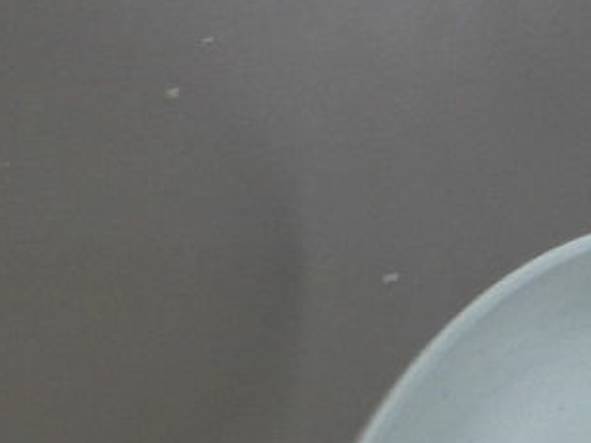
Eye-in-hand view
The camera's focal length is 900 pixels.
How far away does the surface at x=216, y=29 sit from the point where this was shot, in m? About 0.333 m
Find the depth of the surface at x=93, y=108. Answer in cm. About 31.1 cm
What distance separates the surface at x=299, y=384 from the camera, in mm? About 328 mm
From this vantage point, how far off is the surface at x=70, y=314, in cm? About 29.8 cm
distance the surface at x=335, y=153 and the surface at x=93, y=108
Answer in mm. About 93 mm
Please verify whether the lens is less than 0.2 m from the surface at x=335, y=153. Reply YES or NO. NO
